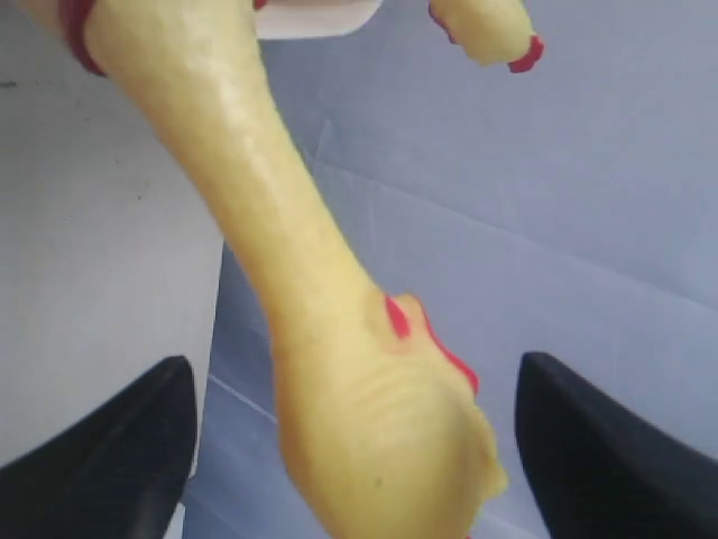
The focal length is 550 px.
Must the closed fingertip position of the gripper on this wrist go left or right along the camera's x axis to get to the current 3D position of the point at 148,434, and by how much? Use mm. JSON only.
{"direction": "left", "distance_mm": 34}

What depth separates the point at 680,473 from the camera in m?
0.072

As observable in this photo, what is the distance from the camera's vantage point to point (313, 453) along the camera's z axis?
0.116 metres

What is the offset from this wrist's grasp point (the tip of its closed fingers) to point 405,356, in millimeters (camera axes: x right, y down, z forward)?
(12, -7, 7)

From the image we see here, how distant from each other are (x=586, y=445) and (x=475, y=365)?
45.3cm

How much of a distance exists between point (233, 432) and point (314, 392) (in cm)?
66.4

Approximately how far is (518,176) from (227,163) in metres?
0.381

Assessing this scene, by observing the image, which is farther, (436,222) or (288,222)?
(436,222)

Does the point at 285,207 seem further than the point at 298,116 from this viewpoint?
No

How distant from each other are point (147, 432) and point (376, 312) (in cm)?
5.5

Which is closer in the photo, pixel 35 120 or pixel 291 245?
pixel 291 245

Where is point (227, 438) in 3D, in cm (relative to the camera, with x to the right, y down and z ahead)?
(-17.3, 25.4, 73.6)

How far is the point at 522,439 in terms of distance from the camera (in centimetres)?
11.6

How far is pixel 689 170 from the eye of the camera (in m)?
0.399

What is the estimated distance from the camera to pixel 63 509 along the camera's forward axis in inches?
2.65

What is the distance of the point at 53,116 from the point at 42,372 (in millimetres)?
180

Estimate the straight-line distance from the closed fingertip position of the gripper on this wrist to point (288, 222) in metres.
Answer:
0.041

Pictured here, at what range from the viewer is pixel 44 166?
33.1cm

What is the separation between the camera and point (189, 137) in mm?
127

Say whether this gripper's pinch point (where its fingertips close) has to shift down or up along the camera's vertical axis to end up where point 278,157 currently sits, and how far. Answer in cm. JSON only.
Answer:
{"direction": "up", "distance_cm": 5.3}

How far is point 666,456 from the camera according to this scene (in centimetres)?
7.7

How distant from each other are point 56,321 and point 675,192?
448 millimetres

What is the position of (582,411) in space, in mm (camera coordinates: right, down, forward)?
(36, 27, 90)

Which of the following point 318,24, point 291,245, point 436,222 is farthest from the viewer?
point 436,222

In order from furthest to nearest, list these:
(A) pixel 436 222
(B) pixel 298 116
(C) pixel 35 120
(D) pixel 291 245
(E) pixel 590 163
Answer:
1. (B) pixel 298 116
2. (A) pixel 436 222
3. (E) pixel 590 163
4. (C) pixel 35 120
5. (D) pixel 291 245

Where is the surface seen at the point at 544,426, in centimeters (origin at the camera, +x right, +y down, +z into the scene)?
(3.5, 3.3, 10.3)

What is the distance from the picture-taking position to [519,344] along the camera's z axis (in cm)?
49.8
